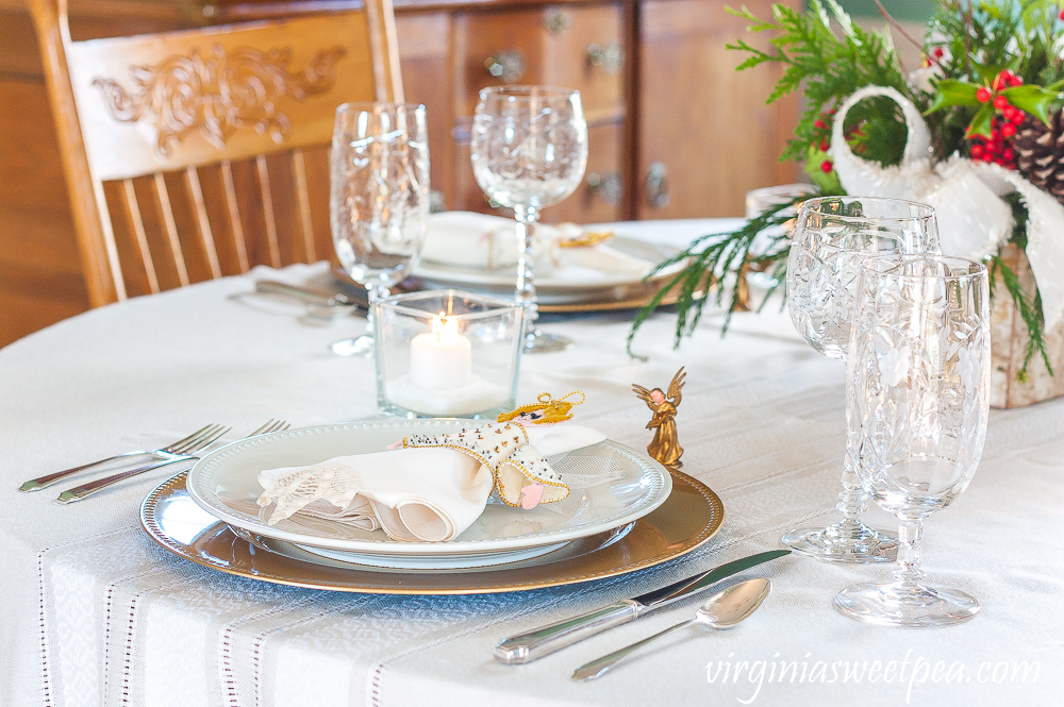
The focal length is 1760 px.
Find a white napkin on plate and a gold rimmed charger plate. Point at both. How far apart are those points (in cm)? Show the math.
White napkin on plate: at (402, 486), depth ≈ 97.3 cm
Gold rimmed charger plate: at (536, 573), depth ≈ 94.6 cm
Difference across the image ≈ 8.7 cm
Depth difference = 97.3 - 94.6 = 2.7 cm
Total distance = √(difference across the image² + depth difference²) = √(8.7² + 2.7²) = 9.1 cm
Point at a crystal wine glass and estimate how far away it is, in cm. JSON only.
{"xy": [918, 415], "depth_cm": 91.5}
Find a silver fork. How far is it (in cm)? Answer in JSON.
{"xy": [185, 456], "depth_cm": 116.2}
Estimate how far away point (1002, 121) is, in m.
1.282
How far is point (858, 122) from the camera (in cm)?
138.8
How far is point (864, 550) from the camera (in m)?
1.026
